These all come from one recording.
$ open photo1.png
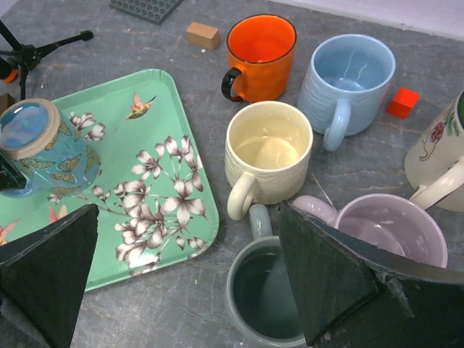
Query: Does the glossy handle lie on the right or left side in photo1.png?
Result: Right.
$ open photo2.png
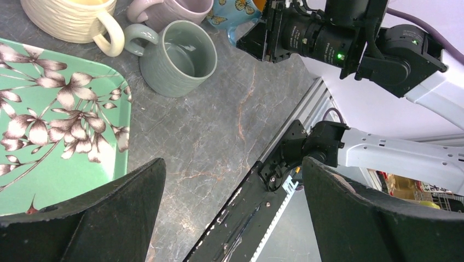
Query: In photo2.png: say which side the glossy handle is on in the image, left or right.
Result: Left.
